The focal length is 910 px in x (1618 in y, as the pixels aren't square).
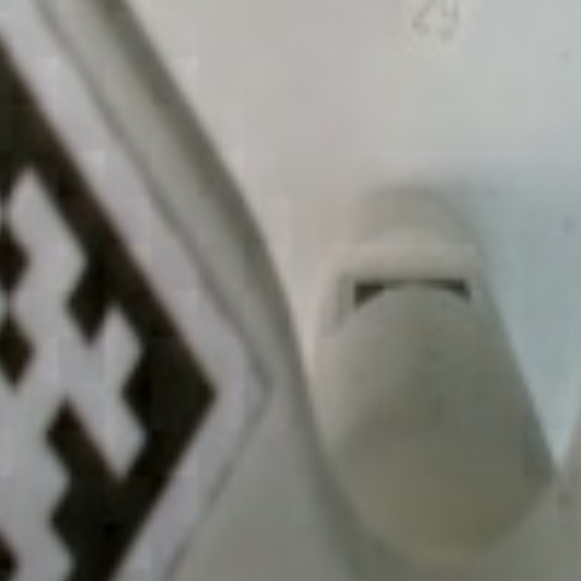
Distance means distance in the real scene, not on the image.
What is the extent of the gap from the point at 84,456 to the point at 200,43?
5.33 inches

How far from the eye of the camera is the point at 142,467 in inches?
2.57

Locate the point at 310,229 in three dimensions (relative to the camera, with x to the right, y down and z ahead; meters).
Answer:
(0.004, -0.007, 0.199)

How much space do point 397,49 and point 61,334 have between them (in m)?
0.138

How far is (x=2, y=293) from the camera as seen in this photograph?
0.208ft

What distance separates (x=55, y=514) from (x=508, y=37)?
145 millimetres

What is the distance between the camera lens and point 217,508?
0.216ft

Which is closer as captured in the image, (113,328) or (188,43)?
(113,328)

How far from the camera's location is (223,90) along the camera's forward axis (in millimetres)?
197

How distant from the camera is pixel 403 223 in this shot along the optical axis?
0.182 meters

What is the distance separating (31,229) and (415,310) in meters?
0.085

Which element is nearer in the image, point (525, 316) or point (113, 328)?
point (113, 328)

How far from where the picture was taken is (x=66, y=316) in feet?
0.209

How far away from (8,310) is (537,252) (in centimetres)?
15.1

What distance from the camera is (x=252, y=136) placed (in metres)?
0.198

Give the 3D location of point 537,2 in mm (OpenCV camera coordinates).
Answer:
(51, -34, 190)

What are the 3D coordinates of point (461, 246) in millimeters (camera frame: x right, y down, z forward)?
(35, -5, 184)

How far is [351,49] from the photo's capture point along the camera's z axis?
0.194 meters

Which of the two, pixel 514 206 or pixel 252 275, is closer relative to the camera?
pixel 252 275

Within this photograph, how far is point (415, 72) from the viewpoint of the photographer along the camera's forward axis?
0.635ft
